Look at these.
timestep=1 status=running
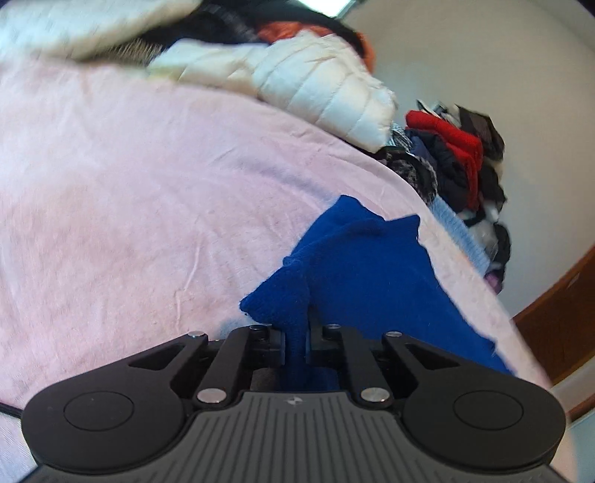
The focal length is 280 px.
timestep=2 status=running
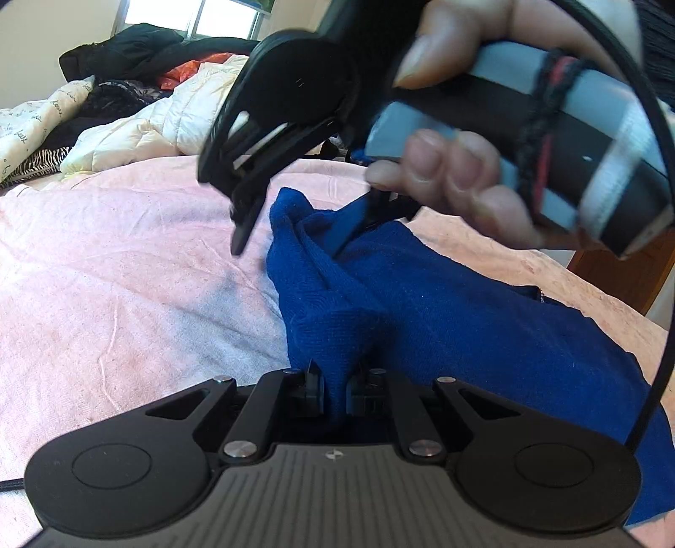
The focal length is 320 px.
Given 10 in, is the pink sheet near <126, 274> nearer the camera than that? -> Yep.
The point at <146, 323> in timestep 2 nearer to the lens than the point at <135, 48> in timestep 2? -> Yep.
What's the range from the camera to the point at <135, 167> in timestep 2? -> 14.2 in from the camera.
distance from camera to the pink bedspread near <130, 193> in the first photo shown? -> Depth: 5.7 in.
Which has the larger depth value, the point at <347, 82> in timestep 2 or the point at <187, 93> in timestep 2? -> The farther one is the point at <187, 93> in timestep 2.
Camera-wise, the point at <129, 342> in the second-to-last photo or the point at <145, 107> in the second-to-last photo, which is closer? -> The nearer one is the point at <129, 342> in the second-to-last photo.
